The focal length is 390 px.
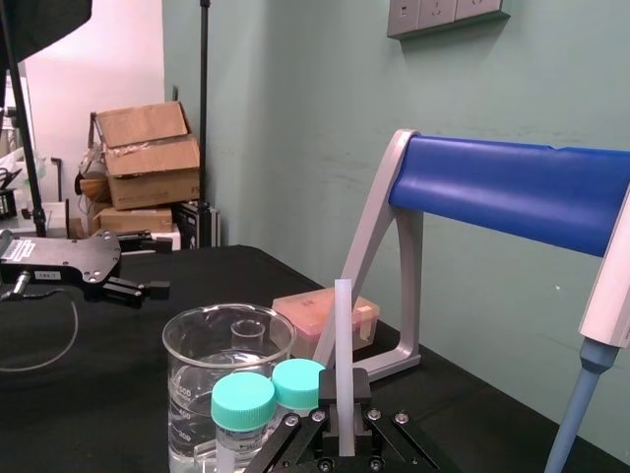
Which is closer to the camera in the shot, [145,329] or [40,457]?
[40,457]

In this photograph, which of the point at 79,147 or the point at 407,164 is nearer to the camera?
the point at 407,164

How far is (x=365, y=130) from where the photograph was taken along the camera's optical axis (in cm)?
98.1

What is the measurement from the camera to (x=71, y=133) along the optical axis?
2318mm

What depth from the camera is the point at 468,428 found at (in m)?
0.375

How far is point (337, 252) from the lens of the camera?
112.6 centimetres

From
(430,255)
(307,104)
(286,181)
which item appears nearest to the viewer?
(430,255)

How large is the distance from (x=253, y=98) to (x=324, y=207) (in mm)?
613

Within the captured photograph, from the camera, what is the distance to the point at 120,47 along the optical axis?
2.333m

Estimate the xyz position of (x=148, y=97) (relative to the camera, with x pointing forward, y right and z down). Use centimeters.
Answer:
(249.2, -110.5, -94.4)

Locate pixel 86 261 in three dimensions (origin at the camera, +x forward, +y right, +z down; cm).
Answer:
(38.1, -23.0, 1.9)

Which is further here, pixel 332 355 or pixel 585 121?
pixel 585 121

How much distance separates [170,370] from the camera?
0.259 m

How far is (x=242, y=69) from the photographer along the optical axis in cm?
153.2

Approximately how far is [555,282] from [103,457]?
0.647 m

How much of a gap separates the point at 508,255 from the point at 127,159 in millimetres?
1600

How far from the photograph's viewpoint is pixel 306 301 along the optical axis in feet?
1.652

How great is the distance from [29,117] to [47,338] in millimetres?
2328

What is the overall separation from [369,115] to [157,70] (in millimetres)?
2070

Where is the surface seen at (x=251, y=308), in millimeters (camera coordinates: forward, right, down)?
(322, -56, 55)

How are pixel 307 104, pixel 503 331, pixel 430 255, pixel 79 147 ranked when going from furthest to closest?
pixel 79 147 → pixel 307 104 → pixel 430 255 → pixel 503 331

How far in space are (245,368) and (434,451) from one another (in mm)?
138

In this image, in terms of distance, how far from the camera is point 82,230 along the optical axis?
244.8 cm
